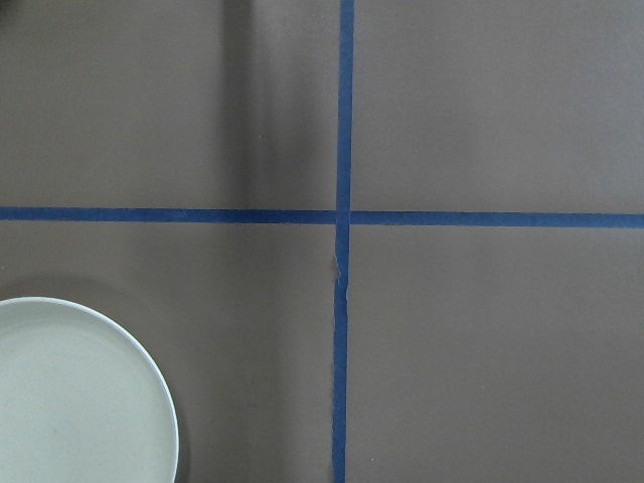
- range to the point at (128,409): 34.4 cm
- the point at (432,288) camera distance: 33.9 cm
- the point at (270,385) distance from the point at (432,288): 13.9 cm
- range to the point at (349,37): 33.9 cm
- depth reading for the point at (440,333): 33.9 cm
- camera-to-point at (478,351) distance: 33.8 cm
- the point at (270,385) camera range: 34.3 cm
